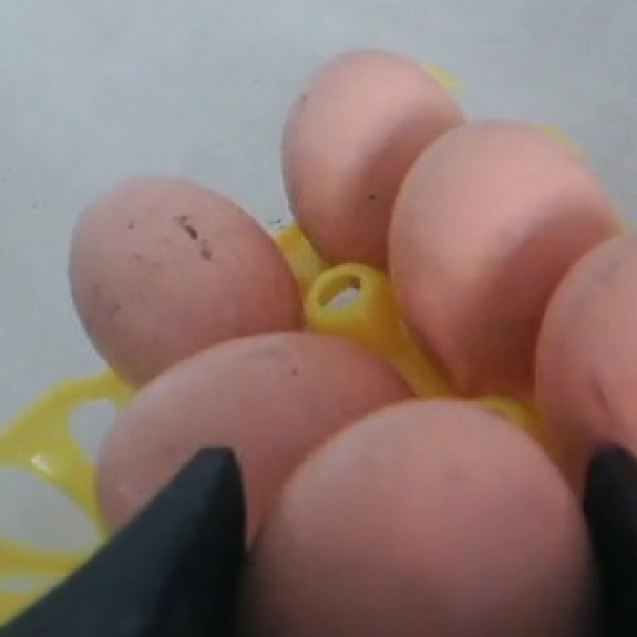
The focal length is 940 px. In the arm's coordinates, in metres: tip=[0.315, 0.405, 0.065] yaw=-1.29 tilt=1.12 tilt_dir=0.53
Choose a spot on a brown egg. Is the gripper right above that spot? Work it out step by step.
Brown egg: pixel (414, 582)
Spot straight below the gripper: (416, 515)
Error right in the image ≈ 0.011 m
Error up in the image ≈ -0.020 m
Image right, in the arm's axes = (cos(yaw), sin(yaw)) = (cos(-1.29), sin(-1.29)) = (0.277, -0.961)
Image up, in the arm's axes = (-sin(yaw), cos(yaw)) = (0.961, 0.277)
Move = error right · image right + error up · image up = 0.011 · (0.277, -0.961) + (-0.020) · (0.961, 0.277) = (-0.016, -0.016) m
Target = tip + move = (0.315, 0.405) + (-0.016, -0.016) = (0.299, 0.389) m
Distance to move = √((-0.016)² + (-0.016)²) = 0.023 m
Lined up (within 0.02 m)? 0.023 ≥ 0.02, so no
